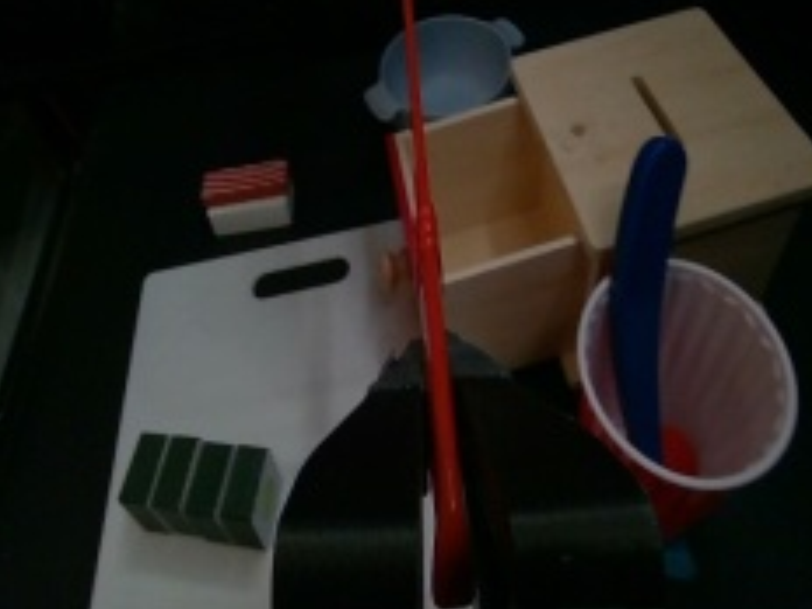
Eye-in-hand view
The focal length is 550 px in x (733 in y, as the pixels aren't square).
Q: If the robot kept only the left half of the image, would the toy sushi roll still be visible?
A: yes
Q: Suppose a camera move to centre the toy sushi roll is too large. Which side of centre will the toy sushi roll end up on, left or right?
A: right
